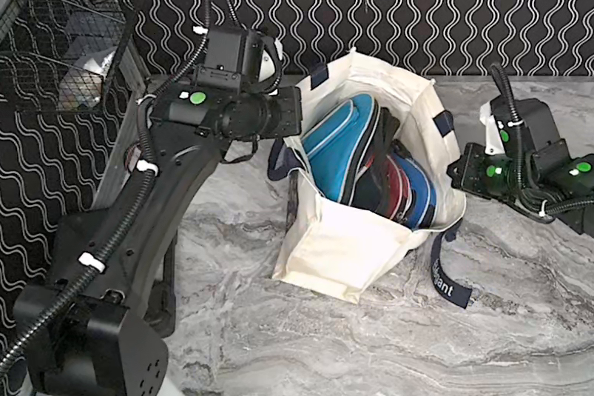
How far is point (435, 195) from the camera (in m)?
0.89
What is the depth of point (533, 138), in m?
0.64
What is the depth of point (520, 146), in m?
0.66
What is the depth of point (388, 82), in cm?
92.3
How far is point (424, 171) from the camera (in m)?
0.94
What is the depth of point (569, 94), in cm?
120.6
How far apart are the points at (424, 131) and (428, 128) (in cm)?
1.0
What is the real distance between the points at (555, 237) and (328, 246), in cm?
43.1
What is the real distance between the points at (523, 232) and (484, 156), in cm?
30.6
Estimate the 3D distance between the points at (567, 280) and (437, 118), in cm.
36.2
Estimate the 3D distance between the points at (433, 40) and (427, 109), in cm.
34.8
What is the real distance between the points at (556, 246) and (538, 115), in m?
0.42
